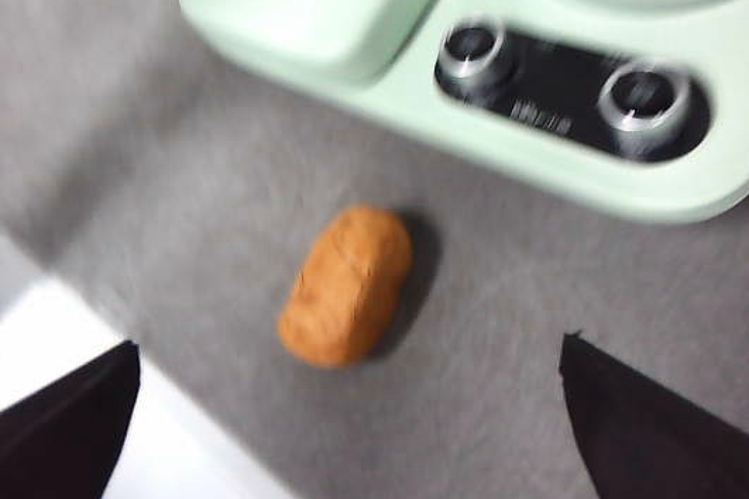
Prompt: Considering only the vertical axis of the image, is the appliance near (412, 7) down or up from the orange-brown potato near (343, 299)?
Response: up

Prompt: Does the orange-brown potato near (343, 299) have a width above 0.03 meters? (Y/N)
Response: Y

